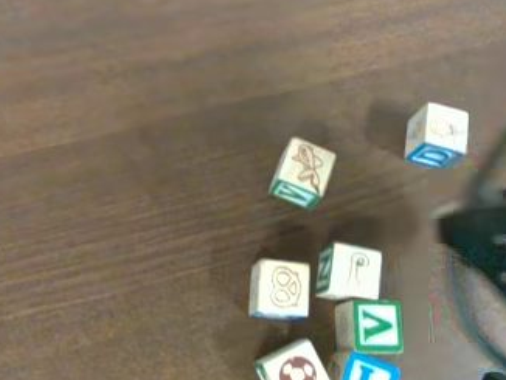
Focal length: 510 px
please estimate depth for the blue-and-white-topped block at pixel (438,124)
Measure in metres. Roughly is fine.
0.33 metres
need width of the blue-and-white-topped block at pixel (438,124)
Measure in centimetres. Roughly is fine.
4 centimetres
